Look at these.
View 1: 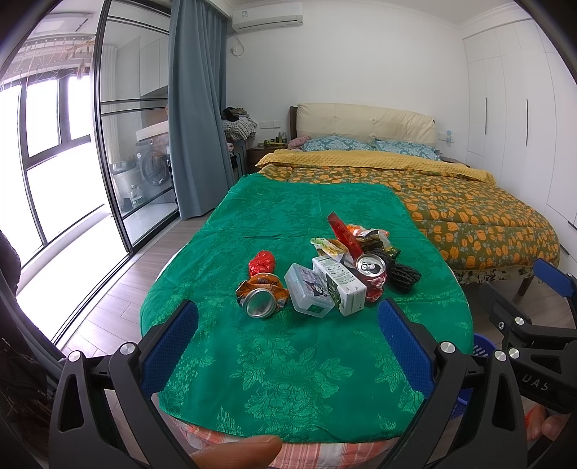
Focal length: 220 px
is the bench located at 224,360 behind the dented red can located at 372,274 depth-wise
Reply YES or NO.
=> NO
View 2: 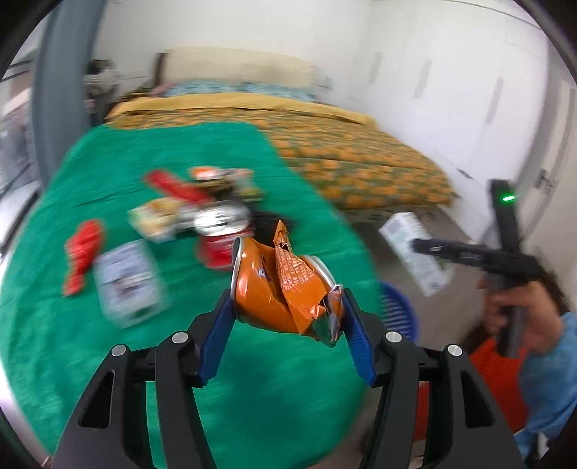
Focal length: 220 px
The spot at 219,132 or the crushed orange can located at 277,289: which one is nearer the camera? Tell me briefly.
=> Closer: the crushed orange can located at 277,289
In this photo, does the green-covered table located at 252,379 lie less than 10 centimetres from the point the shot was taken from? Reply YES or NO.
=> NO
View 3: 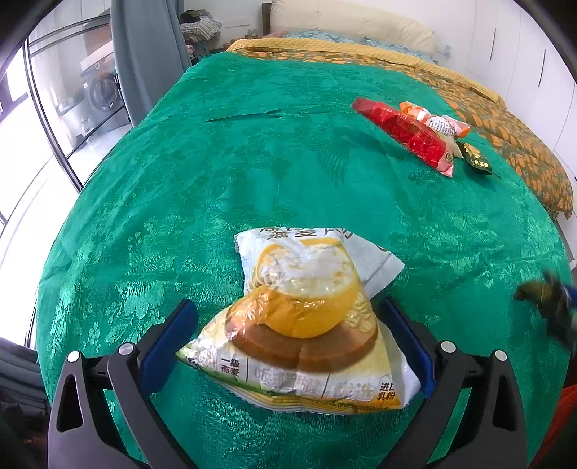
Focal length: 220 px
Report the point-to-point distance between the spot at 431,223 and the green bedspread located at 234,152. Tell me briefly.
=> About 18.6 centimetres apart.
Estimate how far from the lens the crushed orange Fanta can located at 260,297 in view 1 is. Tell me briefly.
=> Looks like 32.8 centimetres.
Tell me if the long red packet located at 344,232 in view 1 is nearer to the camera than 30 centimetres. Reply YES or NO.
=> NO
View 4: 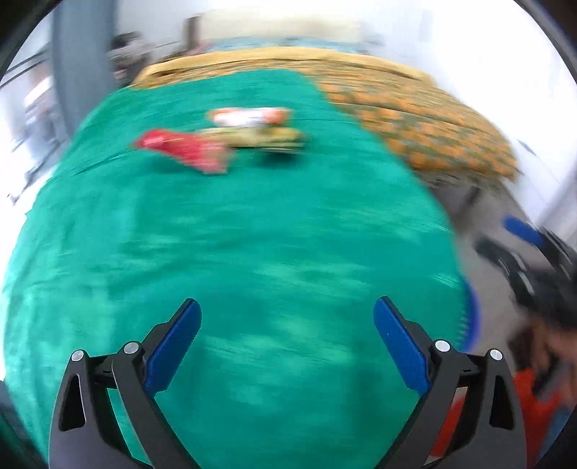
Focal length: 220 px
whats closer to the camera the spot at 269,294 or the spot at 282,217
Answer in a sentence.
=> That's the spot at 269,294.
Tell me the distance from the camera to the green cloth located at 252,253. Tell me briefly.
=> About 16.5 centimetres from the camera.
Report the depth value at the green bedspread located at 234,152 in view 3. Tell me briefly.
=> Approximately 19.8 centimetres.
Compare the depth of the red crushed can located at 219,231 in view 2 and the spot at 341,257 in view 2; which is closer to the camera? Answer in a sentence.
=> It looks like the red crushed can located at 219,231 in view 2 is nearer.
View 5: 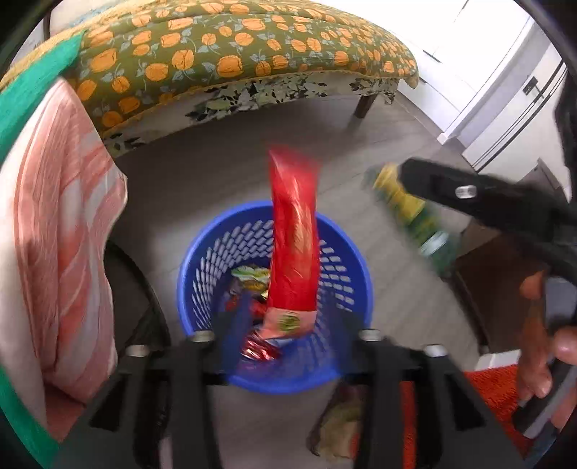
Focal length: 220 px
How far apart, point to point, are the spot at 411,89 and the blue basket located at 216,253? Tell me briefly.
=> Roughly 173.4 centimetres.
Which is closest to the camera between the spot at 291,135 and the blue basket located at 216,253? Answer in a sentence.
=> The blue basket located at 216,253 sits closer.
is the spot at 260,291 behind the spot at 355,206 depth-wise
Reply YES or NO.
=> NO
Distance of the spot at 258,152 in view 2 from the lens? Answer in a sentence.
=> The camera is 58.4 centimetres from the spot at 258,152 in view 2.
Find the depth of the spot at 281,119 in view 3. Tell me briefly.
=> Roughly 23.8 centimetres from the viewpoint.
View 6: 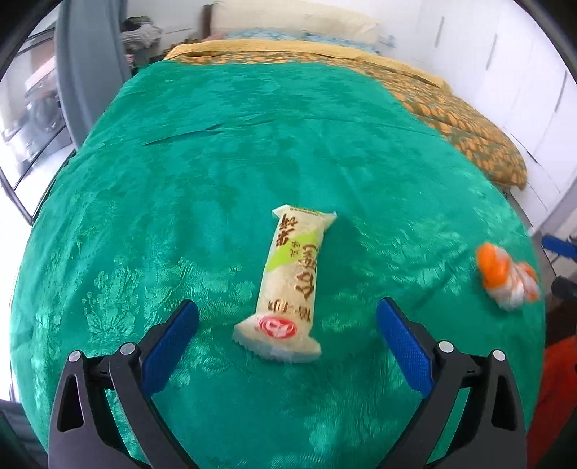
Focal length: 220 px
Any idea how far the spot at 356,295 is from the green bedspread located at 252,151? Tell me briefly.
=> 16.2 centimetres
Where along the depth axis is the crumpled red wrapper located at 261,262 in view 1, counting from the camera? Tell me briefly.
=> Roughly 42.8 centimetres.
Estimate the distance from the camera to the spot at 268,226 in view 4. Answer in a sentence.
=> The depth is 18.2 centimetres.
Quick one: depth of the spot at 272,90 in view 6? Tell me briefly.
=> 32.4 centimetres.
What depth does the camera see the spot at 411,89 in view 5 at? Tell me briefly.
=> Approximately 114.4 centimetres.
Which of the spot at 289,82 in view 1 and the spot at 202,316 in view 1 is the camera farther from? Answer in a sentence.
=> The spot at 289,82 in view 1 is deeper.
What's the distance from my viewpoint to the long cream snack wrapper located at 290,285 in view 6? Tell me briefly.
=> Estimated at 10.1 centimetres.
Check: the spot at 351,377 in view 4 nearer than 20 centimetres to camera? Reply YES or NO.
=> YES
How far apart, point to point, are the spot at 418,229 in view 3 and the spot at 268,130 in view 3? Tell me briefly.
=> 18.2 centimetres
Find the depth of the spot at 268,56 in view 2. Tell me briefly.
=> 171.0 centimetres, roughly.
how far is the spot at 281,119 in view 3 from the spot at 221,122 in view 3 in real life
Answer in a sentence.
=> They're about 7.6 centimetres apart.
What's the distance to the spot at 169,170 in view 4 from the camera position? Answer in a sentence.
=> It's about 23.2 centimetres away.
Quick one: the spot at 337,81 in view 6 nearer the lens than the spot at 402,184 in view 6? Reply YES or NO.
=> NO
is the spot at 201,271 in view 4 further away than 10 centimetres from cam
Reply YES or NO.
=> YES
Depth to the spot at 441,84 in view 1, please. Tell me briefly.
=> 167.5 centimetres or so.
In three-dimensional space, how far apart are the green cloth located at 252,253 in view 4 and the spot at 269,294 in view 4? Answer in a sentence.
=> It comes to 3.6 centimetres.
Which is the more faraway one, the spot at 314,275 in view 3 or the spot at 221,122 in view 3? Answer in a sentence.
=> The spot at 221,122 in view 3 is more distant.
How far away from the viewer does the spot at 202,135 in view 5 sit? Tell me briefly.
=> Around 66.3 centimetres.
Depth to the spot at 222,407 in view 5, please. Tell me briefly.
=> 38.5 centimetres or so.
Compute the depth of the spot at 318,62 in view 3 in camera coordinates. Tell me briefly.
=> Close to 53.8 centimetres.
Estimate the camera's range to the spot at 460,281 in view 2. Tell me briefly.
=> Close to 110.9 centimetres.
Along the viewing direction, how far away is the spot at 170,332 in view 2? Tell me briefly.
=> 19.2 centimetres.
